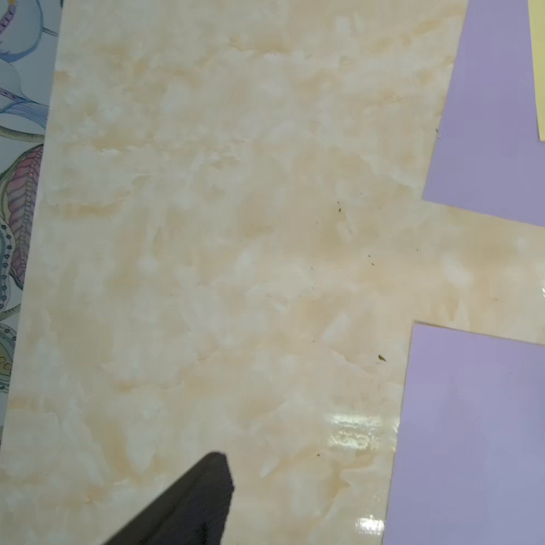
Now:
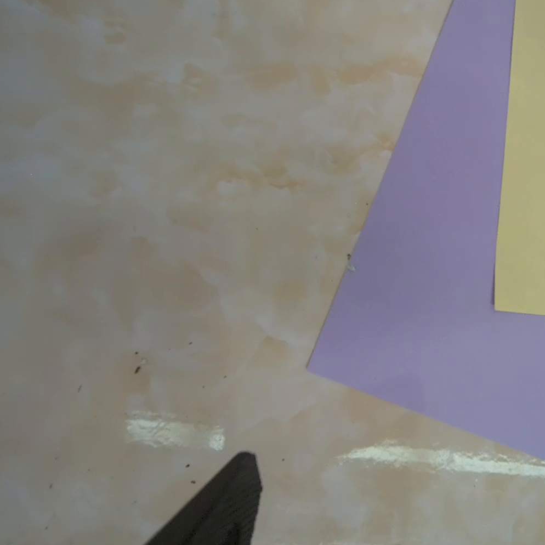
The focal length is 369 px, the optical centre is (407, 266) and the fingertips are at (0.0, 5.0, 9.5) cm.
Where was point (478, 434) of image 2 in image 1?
[544, 225]
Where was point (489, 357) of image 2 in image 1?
out of view
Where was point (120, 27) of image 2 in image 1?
[309, 50]
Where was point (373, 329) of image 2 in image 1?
[459, 169]
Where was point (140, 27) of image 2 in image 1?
[318, 47]
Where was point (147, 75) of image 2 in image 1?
[324, 68]
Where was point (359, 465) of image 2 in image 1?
[462, 250]
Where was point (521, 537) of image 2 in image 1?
out of view
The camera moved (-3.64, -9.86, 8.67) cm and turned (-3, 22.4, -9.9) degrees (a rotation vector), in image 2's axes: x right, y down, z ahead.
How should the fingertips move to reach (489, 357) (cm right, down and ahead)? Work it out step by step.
Same point in image 1: out of view, so can't triangulate
Depth by eye ≈ 16.5 cm
Right of the camera ≈ 3.7 cm
Down from the camera ≈ 3.8 cm
From the fingertips = (right, down, depth) - fingertips = (3.7, 3.8, 16.5) - (0.0, 5.0, 9.5) = (3.7, -1.2, 7.0) cm
Between the fingers? no
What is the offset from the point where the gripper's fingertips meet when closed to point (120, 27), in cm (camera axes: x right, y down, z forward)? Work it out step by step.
Same point in image 1: (309, 50)
Lens distortion: small, but non-square pixels can throw off triangulation
Depth by eye ≈ 13.2 cm
Right of the camera ≈ -10.3 cm
Down from the camera ≈ -8.0 cm
From the fingertips = (right, down, depth) - fingertips = (-10.3, -8.0, 13.2) - (0.0, 5.0, 9.5) = (-10.3, -13.0, 3.7) cm
Between the fingers? no
